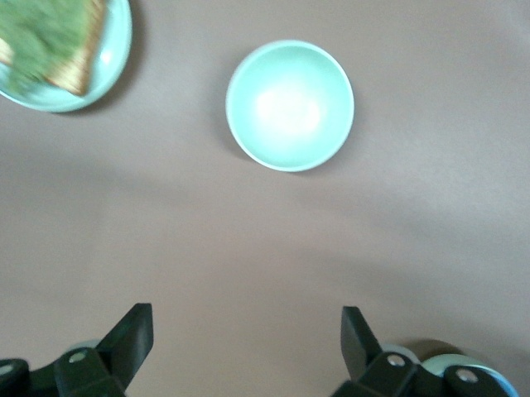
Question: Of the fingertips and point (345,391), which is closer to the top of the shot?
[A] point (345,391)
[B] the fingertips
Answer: [B] the fingertips

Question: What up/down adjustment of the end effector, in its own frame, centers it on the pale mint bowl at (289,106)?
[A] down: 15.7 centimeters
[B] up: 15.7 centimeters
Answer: [B] up: 15.7 centimeters

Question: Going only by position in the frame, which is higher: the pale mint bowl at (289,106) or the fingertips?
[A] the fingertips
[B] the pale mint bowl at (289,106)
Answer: [B] the pale mint bowl at (289,106)

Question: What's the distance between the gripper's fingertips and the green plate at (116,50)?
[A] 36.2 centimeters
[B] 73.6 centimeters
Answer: [A] 36.2 centimeters

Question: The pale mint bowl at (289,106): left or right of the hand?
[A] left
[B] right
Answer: [B] right

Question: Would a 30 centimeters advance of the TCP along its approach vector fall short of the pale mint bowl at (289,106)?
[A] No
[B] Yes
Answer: [A] No

